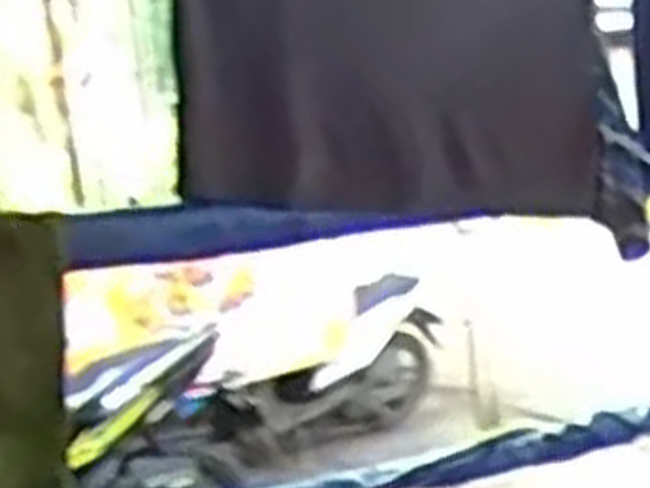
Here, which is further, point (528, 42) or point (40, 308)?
point (528, 42)

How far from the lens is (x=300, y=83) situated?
4.887 feet

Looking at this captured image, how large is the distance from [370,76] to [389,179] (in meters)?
0.111

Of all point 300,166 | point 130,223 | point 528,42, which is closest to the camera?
point 130,223

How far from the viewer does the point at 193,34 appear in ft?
4.916

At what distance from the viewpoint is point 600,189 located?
1620 millimetres

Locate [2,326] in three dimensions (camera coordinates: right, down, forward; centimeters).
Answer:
(-27.6, 7.1, 127.7)

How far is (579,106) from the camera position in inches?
66.02

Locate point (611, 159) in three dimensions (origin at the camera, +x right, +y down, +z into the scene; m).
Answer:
(0.329, -0.098, 1.628)

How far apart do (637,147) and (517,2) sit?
24.1cm

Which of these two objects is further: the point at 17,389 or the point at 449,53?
the point at 449,53

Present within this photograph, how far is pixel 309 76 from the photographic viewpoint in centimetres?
149.3

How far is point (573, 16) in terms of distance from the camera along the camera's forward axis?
5.457 feet

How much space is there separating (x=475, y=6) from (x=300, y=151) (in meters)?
0.295

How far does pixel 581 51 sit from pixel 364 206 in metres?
0.364

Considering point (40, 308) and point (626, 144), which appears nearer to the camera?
point (40, 308)

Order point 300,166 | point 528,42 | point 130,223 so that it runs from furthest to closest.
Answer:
point 528,42, point 300,166, point 130,223

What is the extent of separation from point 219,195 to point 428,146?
0.271 m

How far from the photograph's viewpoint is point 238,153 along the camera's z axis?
142.8 centimetres

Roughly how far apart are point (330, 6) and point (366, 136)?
14.2 centimetres

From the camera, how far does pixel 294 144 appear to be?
146.2cm

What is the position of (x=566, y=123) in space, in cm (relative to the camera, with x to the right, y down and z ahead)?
(28.3, -14.2, 166.7)

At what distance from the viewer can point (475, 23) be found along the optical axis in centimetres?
160.3
